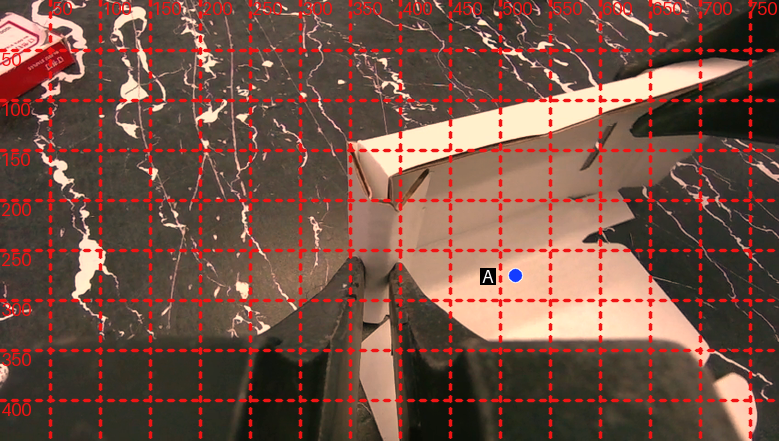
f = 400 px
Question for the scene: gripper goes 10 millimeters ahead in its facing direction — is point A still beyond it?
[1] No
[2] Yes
2

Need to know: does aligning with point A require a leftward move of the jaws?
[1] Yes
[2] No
2

